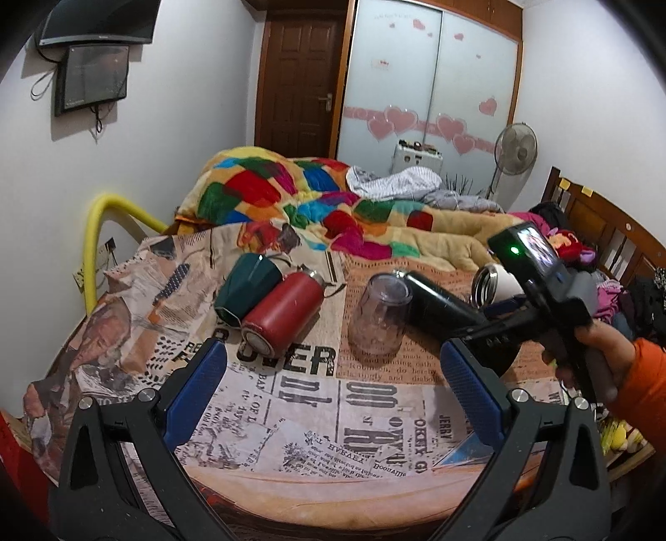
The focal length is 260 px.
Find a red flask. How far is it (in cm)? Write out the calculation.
Pixel: (283, 312)
Edges: (264, 297), (302, 332)
Size in the image = √((302 − 264)² + (332 − 297)²) = 52 px
Actual size ≈ 6.1 cm
Distance = focal length × actual size ÷ size in the image = 260 × 6.1 ÷ 52 = 30.5 cm
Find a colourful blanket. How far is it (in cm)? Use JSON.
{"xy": [316, 196], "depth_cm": 90.0}
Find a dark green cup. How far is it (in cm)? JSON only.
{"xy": [246, 287], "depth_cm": 29.8}
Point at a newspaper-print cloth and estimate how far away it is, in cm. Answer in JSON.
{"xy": [291, 400], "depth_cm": 24.8}
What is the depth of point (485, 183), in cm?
196.6
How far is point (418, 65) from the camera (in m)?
1.498
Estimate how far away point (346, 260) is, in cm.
58.4
